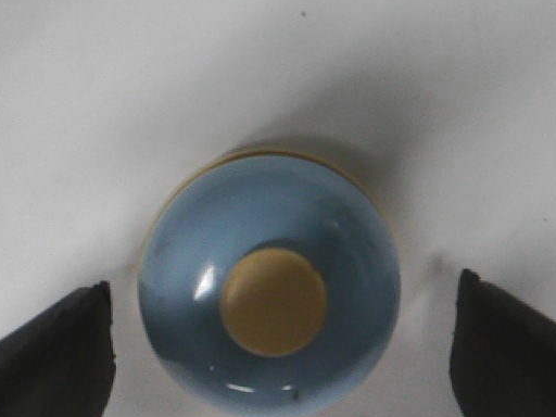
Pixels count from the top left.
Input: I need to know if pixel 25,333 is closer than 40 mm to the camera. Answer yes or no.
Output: no
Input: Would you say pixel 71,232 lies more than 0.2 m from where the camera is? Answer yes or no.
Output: no
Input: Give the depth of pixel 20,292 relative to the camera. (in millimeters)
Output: 140 mm
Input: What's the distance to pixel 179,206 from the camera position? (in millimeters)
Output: 116 mm
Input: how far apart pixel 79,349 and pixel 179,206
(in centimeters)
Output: 3.5 cm
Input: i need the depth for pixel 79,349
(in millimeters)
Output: 97 mm
